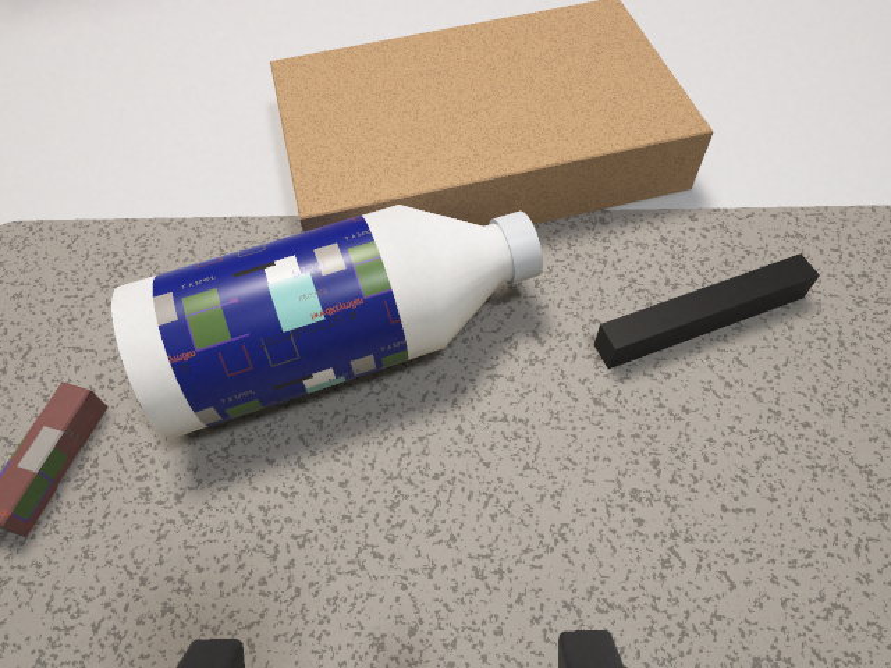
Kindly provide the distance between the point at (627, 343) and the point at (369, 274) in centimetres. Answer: 11.4
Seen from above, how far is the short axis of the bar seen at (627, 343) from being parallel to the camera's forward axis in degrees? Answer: 21
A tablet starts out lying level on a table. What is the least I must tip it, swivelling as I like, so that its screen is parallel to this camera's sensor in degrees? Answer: 32
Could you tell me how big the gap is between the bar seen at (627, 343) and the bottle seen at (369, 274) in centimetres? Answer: 3.4
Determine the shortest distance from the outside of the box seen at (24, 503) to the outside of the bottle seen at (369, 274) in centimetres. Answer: 3.0
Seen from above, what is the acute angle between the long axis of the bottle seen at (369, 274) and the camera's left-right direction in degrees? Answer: 20
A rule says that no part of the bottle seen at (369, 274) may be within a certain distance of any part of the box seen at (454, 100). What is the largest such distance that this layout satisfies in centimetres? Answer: 0.9
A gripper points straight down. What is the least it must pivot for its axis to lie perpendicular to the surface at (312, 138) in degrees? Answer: 0
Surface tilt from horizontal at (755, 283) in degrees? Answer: 0
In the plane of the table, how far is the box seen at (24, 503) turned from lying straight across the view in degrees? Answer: 73
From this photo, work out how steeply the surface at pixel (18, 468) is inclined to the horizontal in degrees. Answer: 0
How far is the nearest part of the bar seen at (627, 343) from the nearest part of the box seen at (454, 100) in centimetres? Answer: 6.6
